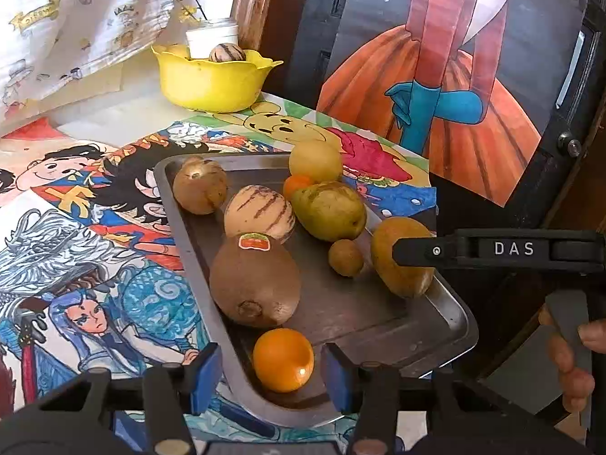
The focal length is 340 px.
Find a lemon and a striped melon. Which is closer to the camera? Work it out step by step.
Lemon: at (315, 161), depth: about 32.9 cm
Striped melon: at (259, 219), depth: about 23.5 cm
Comparison: 23.5 < 32.9
Closer to the camera: striped melon
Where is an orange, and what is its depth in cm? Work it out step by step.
Location: (283, 359)
Endpoints: (274, 329), (292, 391)
Span in the image = sqrt((292 - 274)^2 + (391 - 329)^2) = 65 px
Physical span: about 3.4 cm
Distance from the camera = focal length * physical span / span in the image = 340 * 3.4 / 65 = 17.8 cm
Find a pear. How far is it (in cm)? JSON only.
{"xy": [330, 209], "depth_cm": 26.2}
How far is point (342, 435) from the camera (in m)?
0.161
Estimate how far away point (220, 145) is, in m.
0.410
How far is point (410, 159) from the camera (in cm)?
54.4
